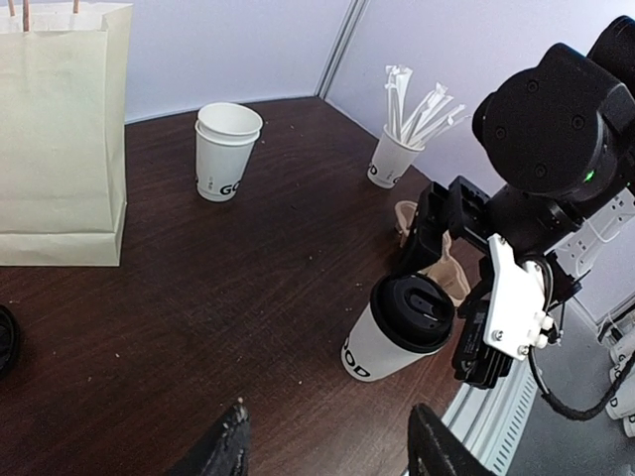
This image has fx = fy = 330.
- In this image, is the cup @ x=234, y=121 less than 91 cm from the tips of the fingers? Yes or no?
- Yes
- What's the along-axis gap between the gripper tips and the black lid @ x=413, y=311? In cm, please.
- 17.8 cm
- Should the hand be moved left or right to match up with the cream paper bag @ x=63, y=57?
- Left
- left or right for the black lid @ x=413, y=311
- Right
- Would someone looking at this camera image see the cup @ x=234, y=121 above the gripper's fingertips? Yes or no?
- Yes
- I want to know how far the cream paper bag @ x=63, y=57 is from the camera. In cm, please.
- 16.3 cm
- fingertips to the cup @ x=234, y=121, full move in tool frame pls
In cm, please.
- Left: 13.3 cm; up: 6.9 cm; forward: 40.0 cm
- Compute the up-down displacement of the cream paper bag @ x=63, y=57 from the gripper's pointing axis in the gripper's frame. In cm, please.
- Up: 14.6 cm
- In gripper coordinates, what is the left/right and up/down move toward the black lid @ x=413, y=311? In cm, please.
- Right: 7.5 cm; down: 8.5 cm
